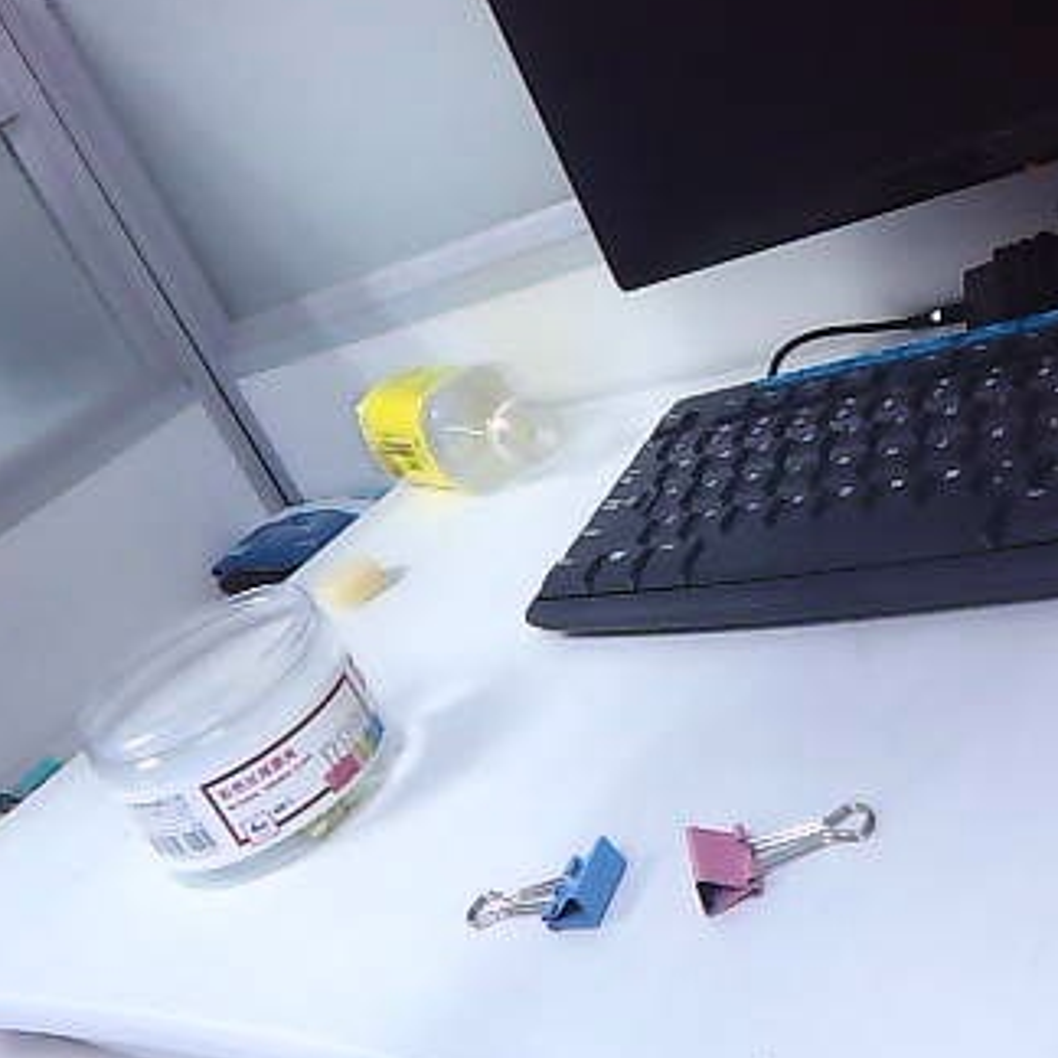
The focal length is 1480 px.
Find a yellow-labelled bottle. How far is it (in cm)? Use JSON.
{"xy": [442, 426], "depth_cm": 74.3}
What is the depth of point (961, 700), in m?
0.406
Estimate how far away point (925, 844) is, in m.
0.361
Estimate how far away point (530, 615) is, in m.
0.568
